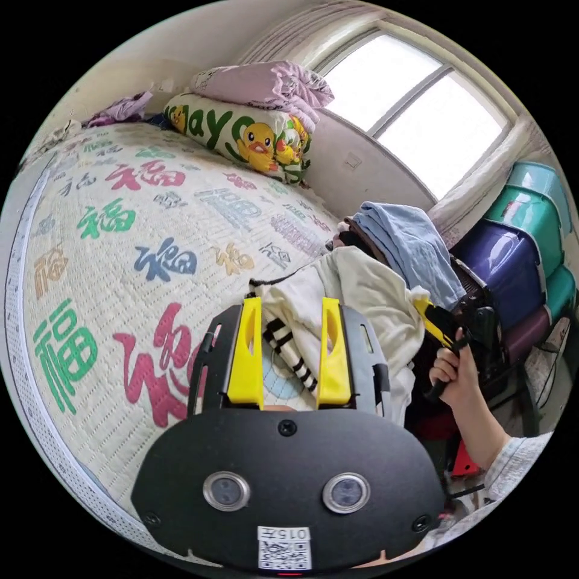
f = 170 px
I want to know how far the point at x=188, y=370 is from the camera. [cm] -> 19.0 centimetres, roughly.
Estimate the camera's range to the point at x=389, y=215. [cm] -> About 53.1 centimetres from the camera.
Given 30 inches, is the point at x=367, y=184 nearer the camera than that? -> no
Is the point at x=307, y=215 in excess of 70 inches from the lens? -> no
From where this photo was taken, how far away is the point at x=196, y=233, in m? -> It's 0.332 metres away.
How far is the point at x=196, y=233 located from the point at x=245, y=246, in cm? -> roughly 12.3 centimetres
